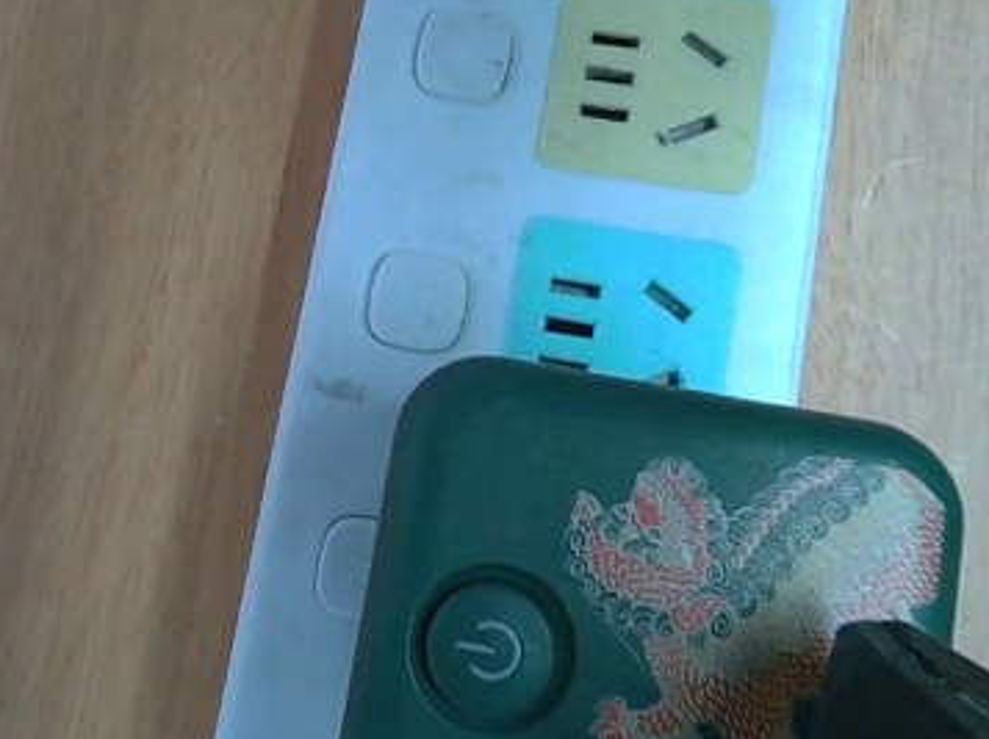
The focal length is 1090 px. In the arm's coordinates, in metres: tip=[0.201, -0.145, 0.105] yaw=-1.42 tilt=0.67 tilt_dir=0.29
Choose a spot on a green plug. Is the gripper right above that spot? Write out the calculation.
Green plug: at (649, 690)
Spot straight below the gripper: (383, 661)
Offset right in the image ≈ 0.026 m
Offset up in the image ≈ -0.002 m
Image right, in the arm's axes = (cos(yaw), sin(yaw)) = (cos(-1.42), sin(-1.42)) = (0.150, -0.989)
Image up, in the arm's axes = (-sin(yaw), cos(yaw)) = (0.989, 0.150)
Move = offset right × image right + offset up × image up = 0.026 × (0.150, -0.989) + (-0.002) × (0.989, 0.150) = (0.002, -0.026) m
Goal = tip + move = (0.201, -0.145) + (0.002, -0.026) = (0.203, -0.171) m
Distance to move = √(0.002² + (-0.026)²) = 0.026 m
Lined up (within 0.02 m)? 0.026 ≥ 0.02, so no
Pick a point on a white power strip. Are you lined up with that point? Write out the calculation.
White power strip: at (372, 137)
Spot straight below the gripper: (383, 661)
Offset right in the image ≈ -0.008 m
Offset up in the image ≈ 0.075 m
Image right, in the arm's axes = (cos(yaw), sin(yaw)) = (cos(-1.42), sin(-1.42)) = (0.150, -0.989)
Image up, in the arm's axes = (-sin(yaw), cos(yaw)) = (0.989, 0.150)
Move = offset right × image right + offset up × image up = -0.008 × (0.150, -0.989) + 0.075 × (0.989, 0.150) = (0.073, 0.019) m
Goal = tip + move = (0.201, -0.145) + (0.073, 0.019) = (0.274, -0.126) m
Distance to move = √(0.073² + 0.019²) = 0.075 m
Lined up (within 0.02 m)? 0.075 ≥ 0.02, so no
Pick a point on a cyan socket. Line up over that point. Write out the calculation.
Cyan socket: at (621, 303)
Spot straight below the gripper: (383, 661)
Offset right in the image ≈ 0.031 m
Offset up in the image ≈ 0.047 m
Image right, in the arm's axes = (cos(yaw), sin(yaw)) = (cos(-1.42), sin(-1.42)) = (0.150, -0.989)
Image up, in the arm's axes = (-sin(yaw), cos(yaw)) = (0.989, 0.150)
Move = offset right × image right + offset up × image up = 0.031 × (0.150, -0.989) + 0.047 × (0.989, 0.150) = (0.051, -0.024) m
Goal = tip + move = (0.201, -0.145) + (0.051, -0.024) = (0.252, -0.169) m
Distance to move = √(0.051² + (-0.024)²) = 0.056 m
Lined up before the move (within 0.02 m)? 0.056 ≥ 0.02, so no
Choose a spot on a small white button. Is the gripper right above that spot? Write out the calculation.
Small white button: at (464, 53)
Spot straight below the gripper: (383, 661)
Offset right in the image ≈ 0.007 m
Offset up in the image ≈ 0.089 m
Image right, in the arm's axes = (cos(yaw), sin(yaw)) = (cos(-1.42), sin(-1.42)) = (0.150, -0.989)
Image up, in the arm's axes = (-sin(yaw), cos(yaw)) = (0.989, 0.150)
Move = offset right × image right + offset up × image up = 0.007 × (0.150, -0.989) + 0.089 × (0.989, 0.150) = (0.089, 0.006) m
Goal = tip + move = (0.201, -0.145) + (0.089, 0.006) = (0.290, -0.139) m
Distance to move = √(0.089² + 0.006²) = 0.089 m
Lined up (within 0.02 m)? 0.089 ≥ 0.02, so no
